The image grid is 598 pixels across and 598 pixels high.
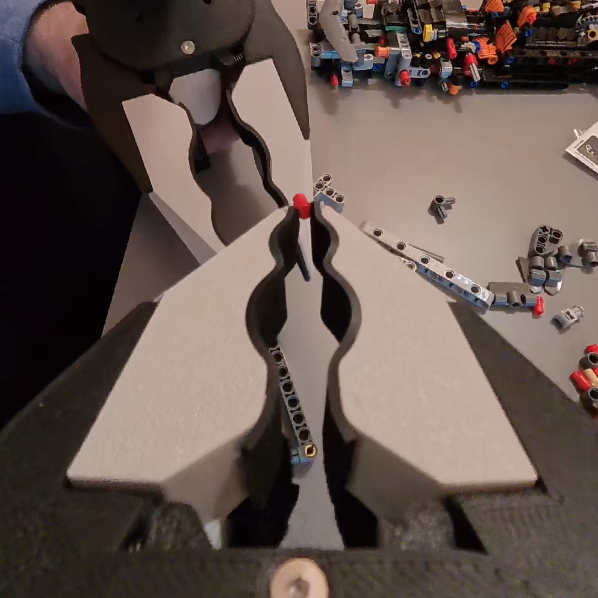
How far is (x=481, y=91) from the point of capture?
1.175 ft

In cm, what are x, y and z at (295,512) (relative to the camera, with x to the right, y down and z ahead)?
(-0.1, 9.5, 22.9)

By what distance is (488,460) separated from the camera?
6.8 centimetres

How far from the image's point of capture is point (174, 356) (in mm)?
84

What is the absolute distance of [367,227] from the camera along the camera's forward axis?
0.289m

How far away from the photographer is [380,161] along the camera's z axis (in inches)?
12.70

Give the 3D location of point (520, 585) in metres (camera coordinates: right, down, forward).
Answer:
(0.023, 0.029, 0.053)

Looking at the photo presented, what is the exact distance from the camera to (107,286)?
0.411 meters

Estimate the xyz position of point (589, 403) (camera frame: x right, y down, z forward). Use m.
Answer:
(0.148, 0.051, 0.250)

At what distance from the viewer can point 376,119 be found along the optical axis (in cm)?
34.0

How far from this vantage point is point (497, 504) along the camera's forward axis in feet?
0.209

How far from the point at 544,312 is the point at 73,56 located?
300 millimetres

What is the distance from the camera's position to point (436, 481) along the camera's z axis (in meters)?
0.066
